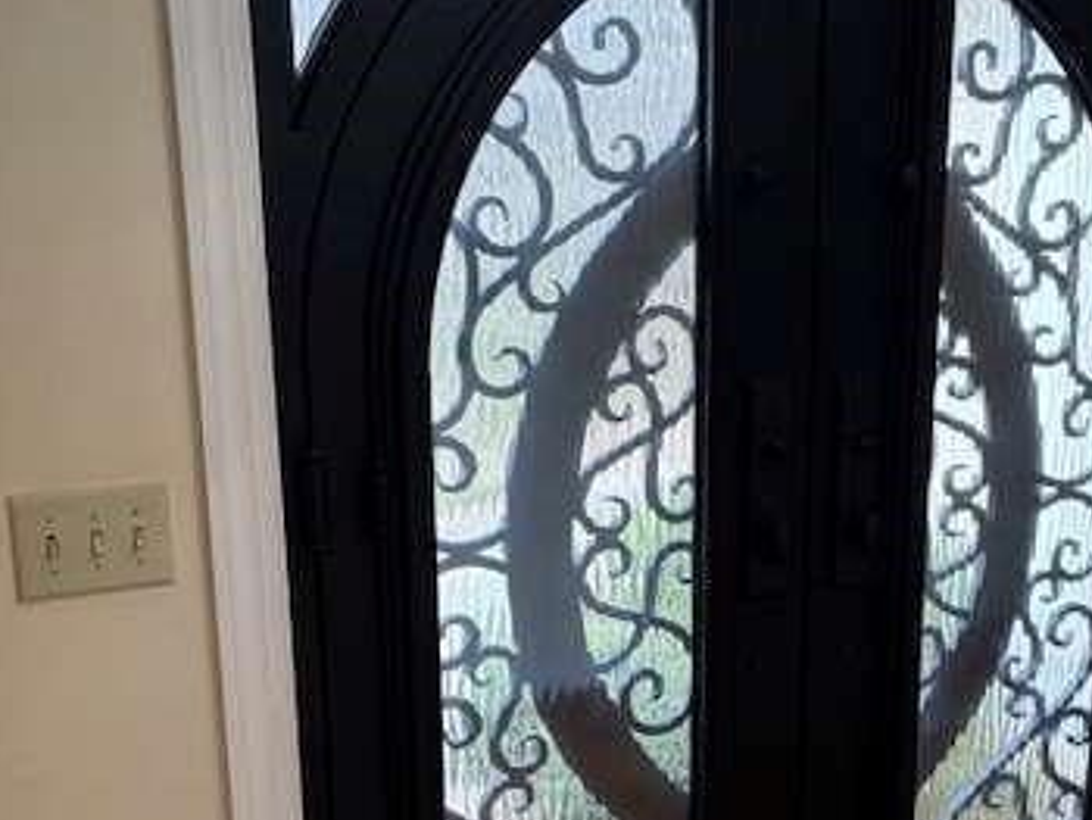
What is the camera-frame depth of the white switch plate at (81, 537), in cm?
162.2
